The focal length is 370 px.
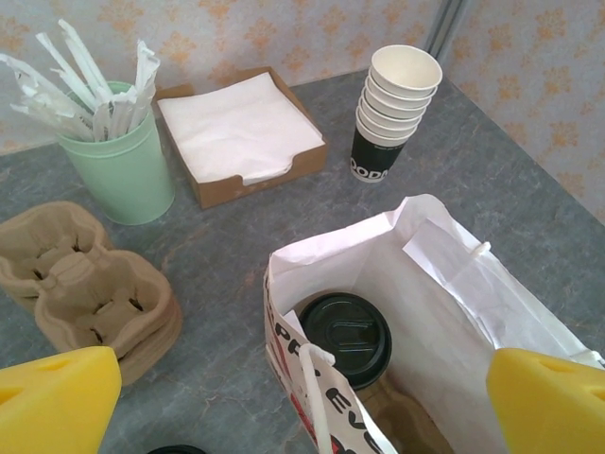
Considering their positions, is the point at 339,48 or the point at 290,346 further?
the point at 339,48

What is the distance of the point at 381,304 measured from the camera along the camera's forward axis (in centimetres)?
35.4

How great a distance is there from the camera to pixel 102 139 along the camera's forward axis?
393 millimetres

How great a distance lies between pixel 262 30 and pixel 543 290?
0.599 metres

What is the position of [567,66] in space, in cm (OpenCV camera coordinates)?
(45.6, -27.2, 62.3)

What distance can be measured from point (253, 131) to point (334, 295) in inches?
12.98

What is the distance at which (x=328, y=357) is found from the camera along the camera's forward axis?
192 millimetres

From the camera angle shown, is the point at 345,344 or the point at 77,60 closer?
the point at 345,344

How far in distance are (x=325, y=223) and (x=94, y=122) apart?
32.1 cm

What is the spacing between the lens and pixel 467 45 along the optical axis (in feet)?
2.557

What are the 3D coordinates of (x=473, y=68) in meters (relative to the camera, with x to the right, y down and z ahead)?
(0.373, -0.339, 0.785)

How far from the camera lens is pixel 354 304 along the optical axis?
34.6 centimetres

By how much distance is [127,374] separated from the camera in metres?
0.347

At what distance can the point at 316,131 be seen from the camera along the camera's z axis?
0.576m

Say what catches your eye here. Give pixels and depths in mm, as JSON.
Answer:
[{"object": "takeout coffee", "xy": [346, 326], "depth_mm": 332}]

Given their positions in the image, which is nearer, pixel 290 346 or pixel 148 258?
pixel 290 346

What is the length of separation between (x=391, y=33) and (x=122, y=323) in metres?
0.739

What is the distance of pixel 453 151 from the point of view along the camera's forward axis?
66.2cm
